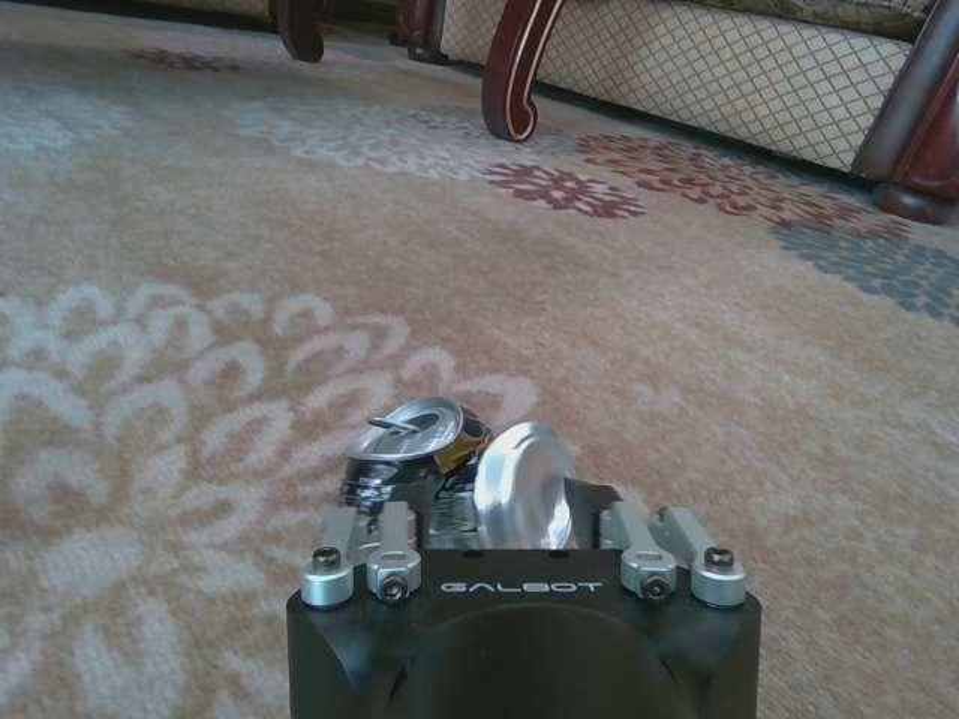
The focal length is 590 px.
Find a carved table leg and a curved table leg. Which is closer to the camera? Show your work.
Carved table leg: pixel (304, 29), depth ≈ 133.3 cm
Curved table leg: pixel (511, 93), depth ≈ 92.4 cm
Depths: 92.4 < 133.3
Closer: curved table leg
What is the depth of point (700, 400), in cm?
37.6
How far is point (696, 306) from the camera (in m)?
0.507
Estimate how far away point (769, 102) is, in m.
1.136
